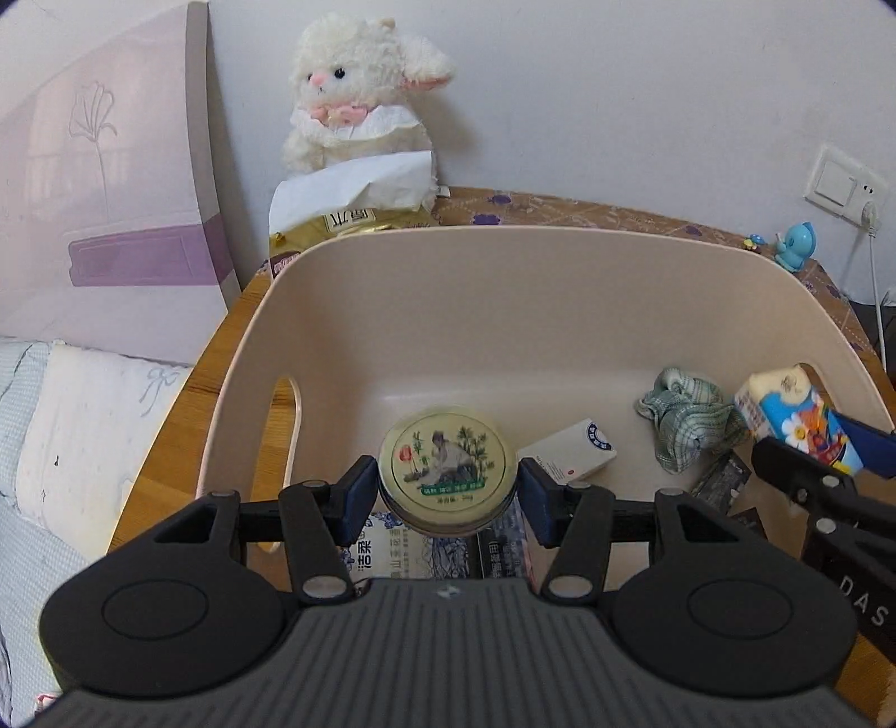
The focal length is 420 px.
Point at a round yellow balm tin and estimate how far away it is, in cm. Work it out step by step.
Pixel: (446, 463)
Edge pixels: (379, 472), (516, 472)
Apparent size = 516 - 379 = 137 px
Real size: about 4.7 cm
Depth = focal length * real size / apparent size = 420 * 4.7 / 137 = 14.4 cm
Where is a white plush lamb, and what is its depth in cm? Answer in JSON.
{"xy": [353, 69], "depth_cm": 29.2}
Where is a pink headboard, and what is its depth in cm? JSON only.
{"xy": [116, 256], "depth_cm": 46.9}
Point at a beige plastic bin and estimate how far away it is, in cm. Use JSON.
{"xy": [542, 330], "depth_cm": 24.2}
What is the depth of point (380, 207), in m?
0.295
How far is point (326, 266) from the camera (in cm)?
19.4
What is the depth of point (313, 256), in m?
0.186
